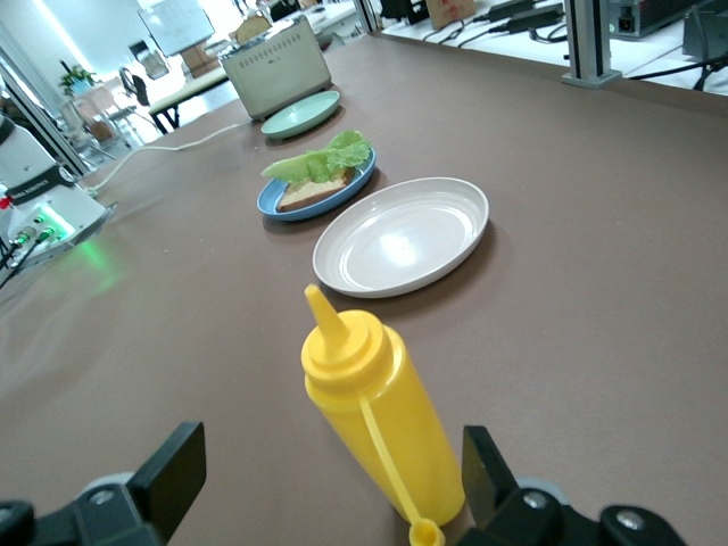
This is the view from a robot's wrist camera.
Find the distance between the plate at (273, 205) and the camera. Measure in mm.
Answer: The plate at (273, 205) sits about 674 millimeters away.
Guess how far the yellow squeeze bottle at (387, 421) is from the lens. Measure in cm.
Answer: 18.7 centimeters or so.
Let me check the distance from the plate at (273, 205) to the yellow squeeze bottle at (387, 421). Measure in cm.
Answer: Roughly 53.7 centimeters.
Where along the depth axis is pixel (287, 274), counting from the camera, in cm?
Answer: 54.2 centimeters.
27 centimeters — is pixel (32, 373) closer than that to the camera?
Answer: No.
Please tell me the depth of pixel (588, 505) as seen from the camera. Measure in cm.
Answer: The camera is 23.9 centimeters from pixel (588, 505).
